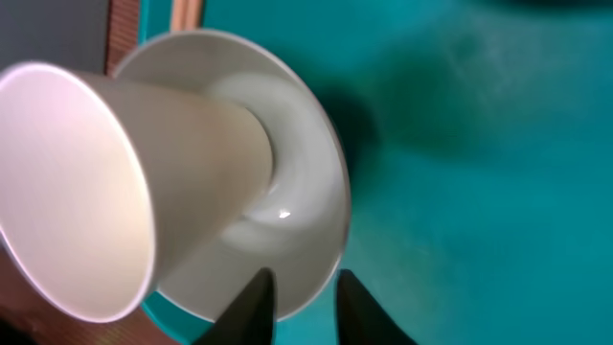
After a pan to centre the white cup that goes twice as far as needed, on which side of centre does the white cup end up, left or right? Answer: right
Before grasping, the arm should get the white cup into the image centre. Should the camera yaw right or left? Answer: left
